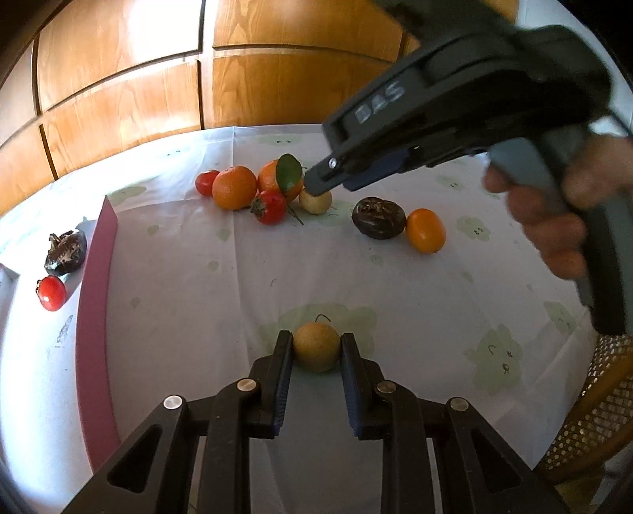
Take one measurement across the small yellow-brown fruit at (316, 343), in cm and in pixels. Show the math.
Actual size: about 2.4 cm
Endpoints: (316, 322), (316, 372)
Size in the image = 372 - 322 = 50 px
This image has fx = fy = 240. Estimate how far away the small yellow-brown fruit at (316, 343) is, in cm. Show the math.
Distance = focal length * actual size / size in the image = 240 * 2.4 / 50 = 11.5 cm
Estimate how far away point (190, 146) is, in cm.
29.0
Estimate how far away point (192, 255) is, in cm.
15.7
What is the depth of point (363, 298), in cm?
15.3
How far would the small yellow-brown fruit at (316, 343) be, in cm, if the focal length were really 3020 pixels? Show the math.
Distance = focal length * actual size / size in the image = 3020 * 2.4 / 50 = 145.0 cm
